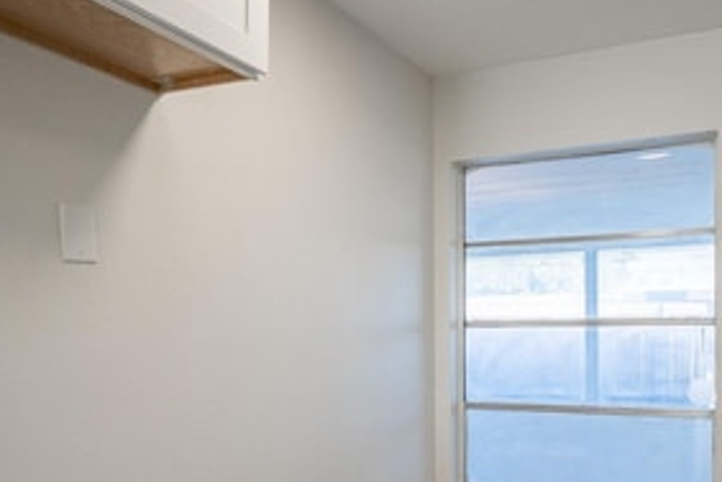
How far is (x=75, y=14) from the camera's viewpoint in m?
1.50

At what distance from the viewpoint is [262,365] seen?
209 cm

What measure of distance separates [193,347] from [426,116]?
1627 millimetres

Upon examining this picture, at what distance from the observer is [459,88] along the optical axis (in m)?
3.09

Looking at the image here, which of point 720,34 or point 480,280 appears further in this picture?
point 480,280

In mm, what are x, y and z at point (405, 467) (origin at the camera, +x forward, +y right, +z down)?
(2691, 188, 921)

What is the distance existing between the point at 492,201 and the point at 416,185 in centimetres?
36

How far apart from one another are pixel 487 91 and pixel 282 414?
1.66 metres

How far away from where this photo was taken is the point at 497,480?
2840mm

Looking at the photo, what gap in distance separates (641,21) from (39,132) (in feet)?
6.50

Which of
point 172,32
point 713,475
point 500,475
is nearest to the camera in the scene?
point 172,32

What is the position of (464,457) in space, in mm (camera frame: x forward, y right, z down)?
(2920, 466, 964)

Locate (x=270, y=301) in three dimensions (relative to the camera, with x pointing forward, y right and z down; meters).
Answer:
(2.15, -0.26, 0.19)

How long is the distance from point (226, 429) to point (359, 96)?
131 centimetres

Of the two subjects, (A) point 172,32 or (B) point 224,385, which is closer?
(A) point 172,32

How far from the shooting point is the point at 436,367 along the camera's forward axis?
116 inches

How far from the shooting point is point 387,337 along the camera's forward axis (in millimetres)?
2671

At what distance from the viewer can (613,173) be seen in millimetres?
2769

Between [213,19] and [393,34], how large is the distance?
129 cm

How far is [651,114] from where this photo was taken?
2613 millimetres

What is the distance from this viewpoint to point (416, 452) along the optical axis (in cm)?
277

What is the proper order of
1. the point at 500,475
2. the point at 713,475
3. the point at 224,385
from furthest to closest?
the point at 500,475
the point at 713,475
the point at 224,385
